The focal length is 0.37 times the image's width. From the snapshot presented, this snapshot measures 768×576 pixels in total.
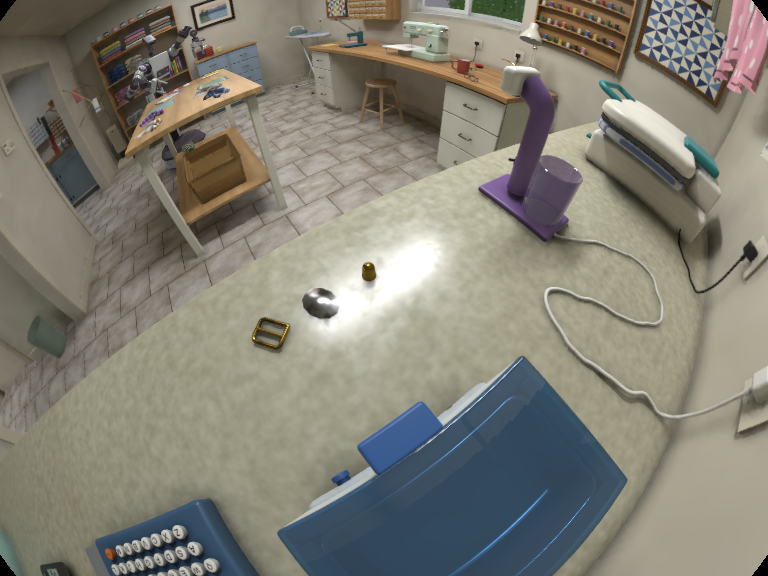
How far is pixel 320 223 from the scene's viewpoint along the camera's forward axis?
5.511ft

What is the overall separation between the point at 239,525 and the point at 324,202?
181.1 centimetres

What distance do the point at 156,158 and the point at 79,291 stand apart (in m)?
2.172

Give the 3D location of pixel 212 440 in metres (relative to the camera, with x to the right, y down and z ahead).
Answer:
(-0.200, 0.178, 0.252)

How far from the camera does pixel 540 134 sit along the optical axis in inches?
13.39

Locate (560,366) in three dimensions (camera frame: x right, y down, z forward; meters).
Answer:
(0.224, 0.100, 0.300)

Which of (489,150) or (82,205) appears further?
(82,205)

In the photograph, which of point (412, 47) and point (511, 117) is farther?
point (412, 47)

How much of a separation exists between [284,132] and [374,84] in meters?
1.041

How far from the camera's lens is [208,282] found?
4.745ft

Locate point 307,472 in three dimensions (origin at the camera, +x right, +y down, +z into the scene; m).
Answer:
(-0.080, 0.192, 0.242)

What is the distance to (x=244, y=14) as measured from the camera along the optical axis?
2.380 metres

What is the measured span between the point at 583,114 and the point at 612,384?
1881 millimetres

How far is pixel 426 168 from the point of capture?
2.012m

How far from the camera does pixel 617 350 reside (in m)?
0.305

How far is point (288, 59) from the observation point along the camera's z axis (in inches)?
134.37

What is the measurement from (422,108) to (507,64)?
1.139 meters

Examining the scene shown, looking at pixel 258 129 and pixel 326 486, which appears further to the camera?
pixel 258 129

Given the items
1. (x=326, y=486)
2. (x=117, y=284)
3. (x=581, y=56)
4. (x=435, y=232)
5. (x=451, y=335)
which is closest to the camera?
(x=326, y=486)

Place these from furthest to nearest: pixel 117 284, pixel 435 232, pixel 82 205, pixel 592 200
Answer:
pixel 82 205
pixel 117 284
pixel 592 200
pixel 435 232

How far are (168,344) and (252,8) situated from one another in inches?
196.79

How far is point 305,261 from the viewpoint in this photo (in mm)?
392

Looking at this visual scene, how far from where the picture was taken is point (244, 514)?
0.208 metres
